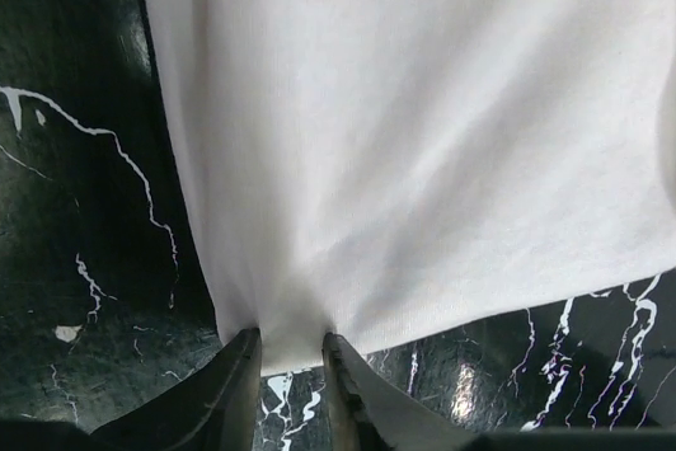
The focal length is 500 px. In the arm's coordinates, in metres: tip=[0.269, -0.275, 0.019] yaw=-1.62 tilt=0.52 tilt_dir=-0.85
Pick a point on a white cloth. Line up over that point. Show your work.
White cloth: at (416, 155)
Spot straight below the gripper: (287, 345)
Offset right in the image ~ 0.035 m
Offset up in the image ~ 0.056 m
Image right, in the arm's axes = (cos(yaw), sin(yaw)) = (cos(-1.62), sin(-1.62)) = (-0.049, -0.999)
Image up, in the arm's axes = (-sin(yaw), cos(yaw)) = (0.999, -0.049)
Move = offset right * image right + offset up * image up = 0.035 * (-0.049, -0.999) + 0.056 * (0.999, -0.049) = (0.054, -0.038) m
New position = tip + move = (0.269, -0.275) + (0.054, -0.038) = (0.323, -0.313) m
Distance to move = sqrt(0.054**2 + (-0.038)**2) = 0.066 m
Lined up before moving (within 0.02 m)? 0.066 >= 0.02, so no
